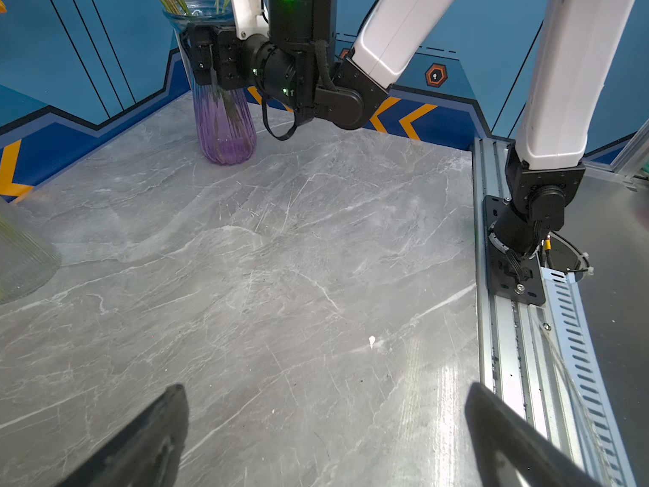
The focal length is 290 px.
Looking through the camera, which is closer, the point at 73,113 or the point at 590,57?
the point at 590,57

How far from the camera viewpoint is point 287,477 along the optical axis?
0.845ft

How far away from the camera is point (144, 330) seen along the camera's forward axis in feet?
1.095

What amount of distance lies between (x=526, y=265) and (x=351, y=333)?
27.7 centimetres

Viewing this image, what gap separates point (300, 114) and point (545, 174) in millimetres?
295

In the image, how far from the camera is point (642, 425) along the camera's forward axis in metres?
0.297

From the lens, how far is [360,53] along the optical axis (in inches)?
11.25

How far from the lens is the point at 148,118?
0.637m

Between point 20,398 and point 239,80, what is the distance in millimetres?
403

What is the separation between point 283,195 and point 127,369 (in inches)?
12.07

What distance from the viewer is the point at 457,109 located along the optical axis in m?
0.629

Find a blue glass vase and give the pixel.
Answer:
(224, 123)

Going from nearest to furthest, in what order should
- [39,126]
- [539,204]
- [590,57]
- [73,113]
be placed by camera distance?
[590,57] → [539,204] → [39,126] → [73,113]

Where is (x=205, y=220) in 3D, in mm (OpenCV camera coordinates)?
(-185, -34, 446)

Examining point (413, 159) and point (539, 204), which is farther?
point (413, 159)

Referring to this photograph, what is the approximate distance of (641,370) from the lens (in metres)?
0.333

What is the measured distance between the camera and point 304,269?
0.397m

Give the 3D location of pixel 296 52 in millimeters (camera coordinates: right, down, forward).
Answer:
(-31, -195, 309)
